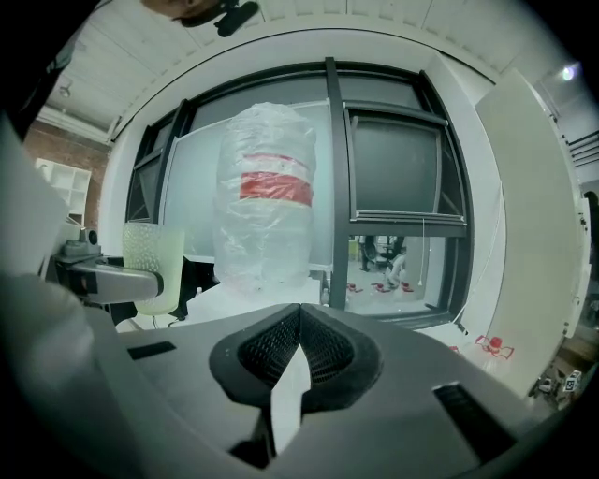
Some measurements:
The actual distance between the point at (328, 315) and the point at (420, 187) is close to one hundred twenty centimetres.
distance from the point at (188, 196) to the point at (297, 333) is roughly one hundred forty-three centimetres
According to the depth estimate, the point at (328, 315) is nine centimetres from the camera.
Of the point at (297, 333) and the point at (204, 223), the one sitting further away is the point at (204, 223).
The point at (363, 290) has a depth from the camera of one hundred centimetres.
